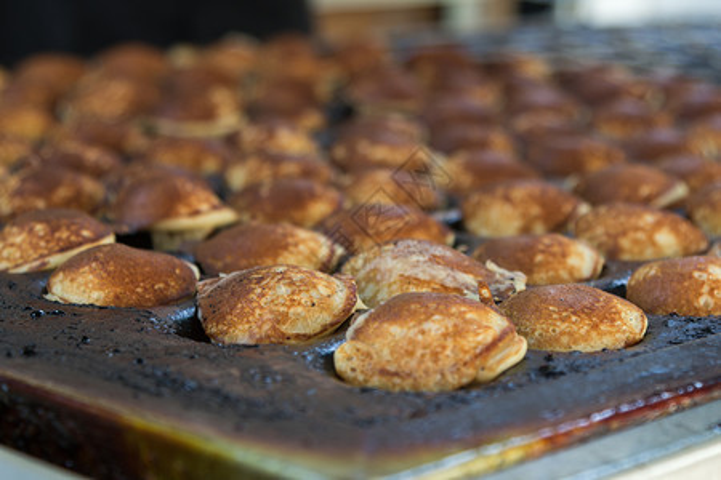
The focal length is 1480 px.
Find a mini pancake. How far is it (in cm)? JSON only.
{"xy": [428, 344], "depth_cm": 34.2}
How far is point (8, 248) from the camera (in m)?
0.43
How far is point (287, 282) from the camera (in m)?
0.38
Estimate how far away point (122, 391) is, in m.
0.33
